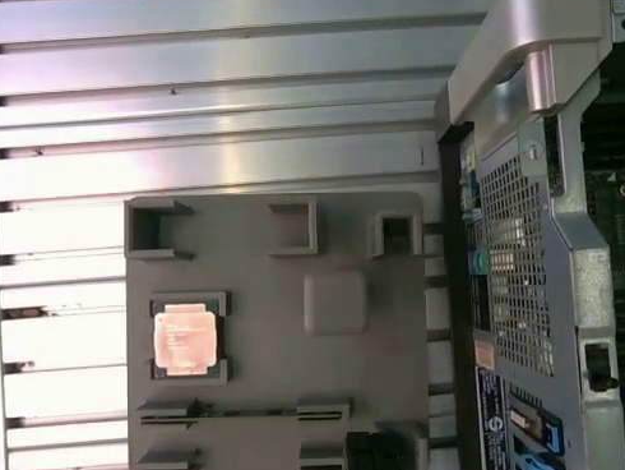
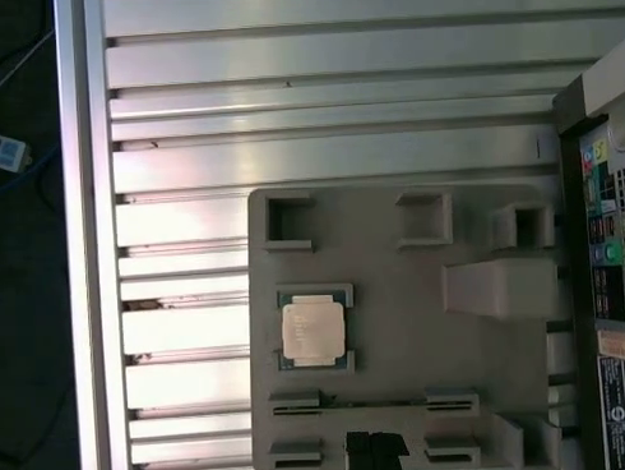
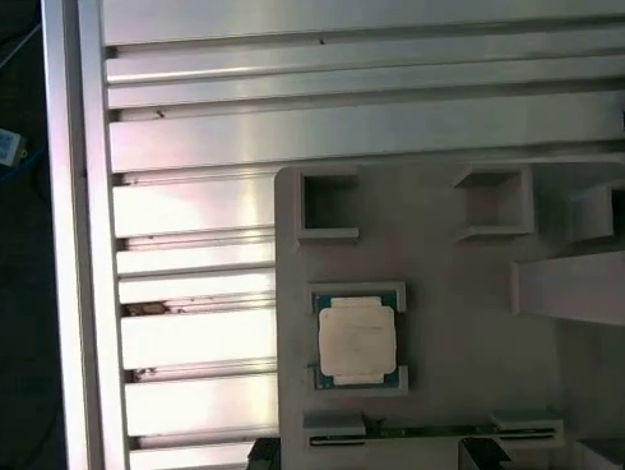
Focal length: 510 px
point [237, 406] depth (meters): 0.301
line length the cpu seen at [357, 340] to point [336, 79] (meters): 0.160
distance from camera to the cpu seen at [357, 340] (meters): 0.281
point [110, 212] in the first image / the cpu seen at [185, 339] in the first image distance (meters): 0.112
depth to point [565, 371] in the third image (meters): 0.291
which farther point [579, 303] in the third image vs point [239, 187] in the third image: point [239, 187] in the third image
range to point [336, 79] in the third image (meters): 0.318
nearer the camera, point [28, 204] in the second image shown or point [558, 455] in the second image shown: point [558, 455] in the second image shown
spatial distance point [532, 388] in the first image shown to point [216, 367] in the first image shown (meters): 0.207
